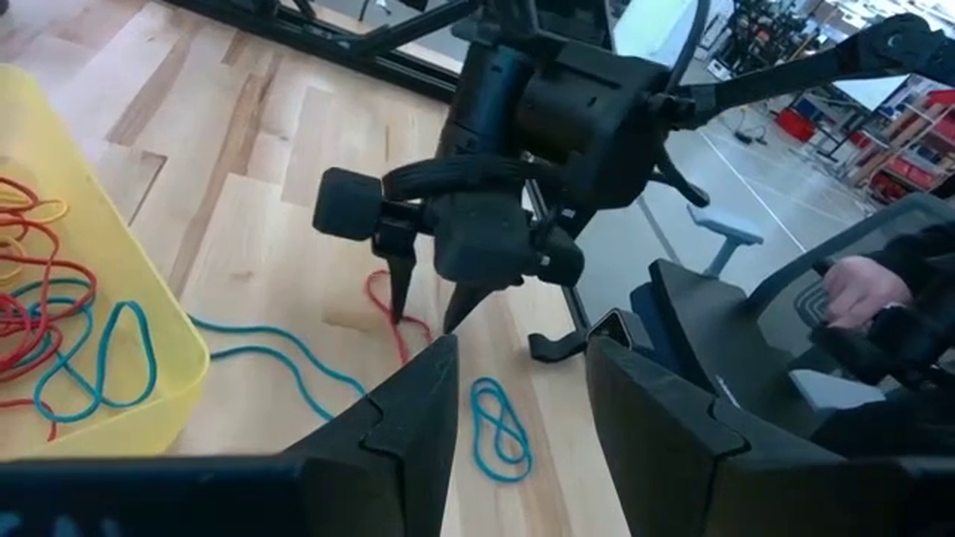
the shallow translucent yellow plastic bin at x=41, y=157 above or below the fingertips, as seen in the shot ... Above.
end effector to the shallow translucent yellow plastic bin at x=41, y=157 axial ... 211 mm.
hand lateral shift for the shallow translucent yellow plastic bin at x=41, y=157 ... 289 mm left.
